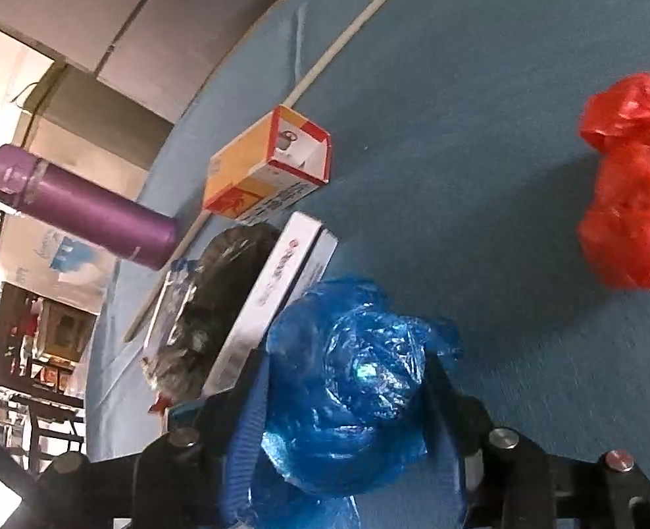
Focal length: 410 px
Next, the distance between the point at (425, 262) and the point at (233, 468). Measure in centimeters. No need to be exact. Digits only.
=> 14
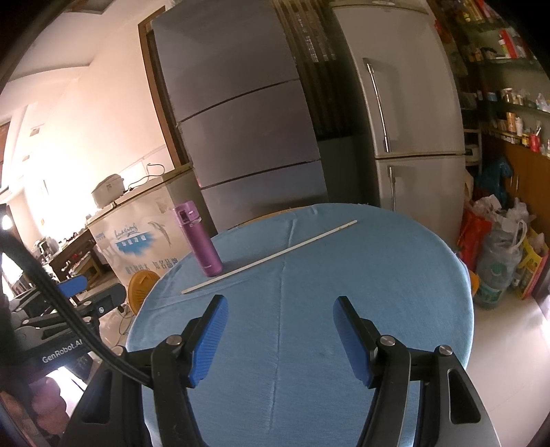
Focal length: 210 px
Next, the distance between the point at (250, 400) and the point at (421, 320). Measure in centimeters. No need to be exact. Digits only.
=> 32
